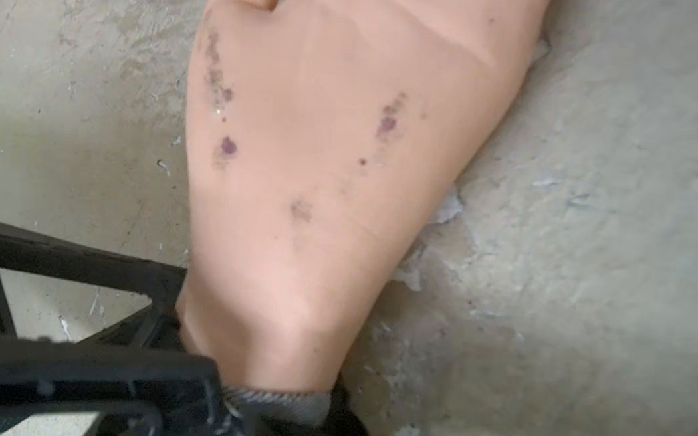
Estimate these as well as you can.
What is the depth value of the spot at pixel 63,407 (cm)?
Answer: 7.0 centimeters
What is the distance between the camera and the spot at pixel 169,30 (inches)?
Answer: 8.2 inches
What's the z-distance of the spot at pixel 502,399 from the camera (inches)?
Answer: 4.4 inches
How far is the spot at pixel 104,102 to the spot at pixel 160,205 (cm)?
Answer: 8.0 centimeters
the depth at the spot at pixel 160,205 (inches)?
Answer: 7.2 inches
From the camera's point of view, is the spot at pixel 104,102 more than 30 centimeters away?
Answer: No
